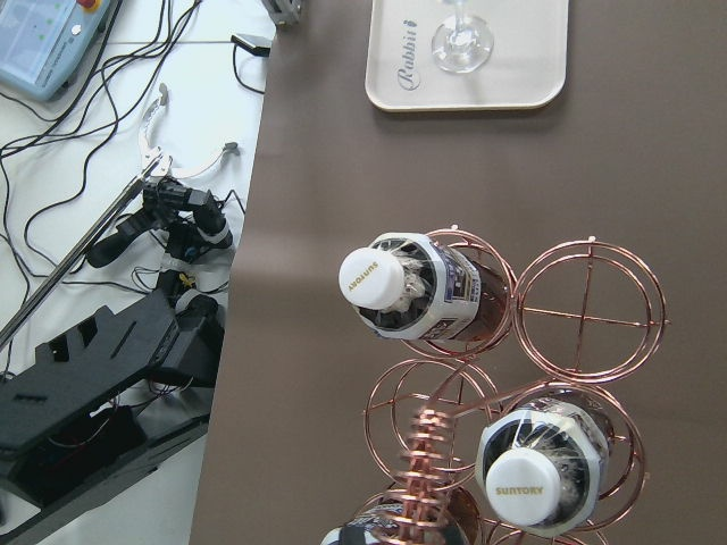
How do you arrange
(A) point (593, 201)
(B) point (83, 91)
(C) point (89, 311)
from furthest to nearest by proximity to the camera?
1. (B) point (83, 91)
2. (C) point (89, 311)
3. (A) point (593, 201)

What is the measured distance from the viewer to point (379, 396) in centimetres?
57.1

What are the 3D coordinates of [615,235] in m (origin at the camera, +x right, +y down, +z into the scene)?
(0.255, -0.041, 0.537)

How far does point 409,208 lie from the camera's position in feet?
1.94

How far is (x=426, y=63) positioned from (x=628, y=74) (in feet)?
0.71

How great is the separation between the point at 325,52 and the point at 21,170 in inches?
22.40

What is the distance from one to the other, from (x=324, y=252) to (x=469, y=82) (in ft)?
0.83

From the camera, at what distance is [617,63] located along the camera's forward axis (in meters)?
0.56

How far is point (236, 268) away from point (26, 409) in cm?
27.6

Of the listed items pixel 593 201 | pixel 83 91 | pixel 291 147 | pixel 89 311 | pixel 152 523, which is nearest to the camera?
pixel 593 201

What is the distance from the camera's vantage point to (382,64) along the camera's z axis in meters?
0.62

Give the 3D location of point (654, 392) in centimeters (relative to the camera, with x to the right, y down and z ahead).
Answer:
(28.1, 11.3, 50.9)

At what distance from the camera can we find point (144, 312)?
63.6 cm

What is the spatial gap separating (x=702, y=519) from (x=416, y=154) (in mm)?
457

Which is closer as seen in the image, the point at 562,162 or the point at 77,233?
the point at 562,162

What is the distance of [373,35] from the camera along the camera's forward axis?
0.62 metres

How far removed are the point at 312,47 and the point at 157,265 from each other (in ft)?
1.24

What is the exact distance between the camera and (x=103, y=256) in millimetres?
734

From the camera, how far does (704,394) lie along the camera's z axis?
0.50m

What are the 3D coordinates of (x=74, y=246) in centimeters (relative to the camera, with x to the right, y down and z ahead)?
(-41.2, -4.1, 75.1)

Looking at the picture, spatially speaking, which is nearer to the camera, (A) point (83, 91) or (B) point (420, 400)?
(B) point (420, 400)

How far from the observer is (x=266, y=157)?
0.64 metres

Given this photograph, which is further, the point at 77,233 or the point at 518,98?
the point at 77,233
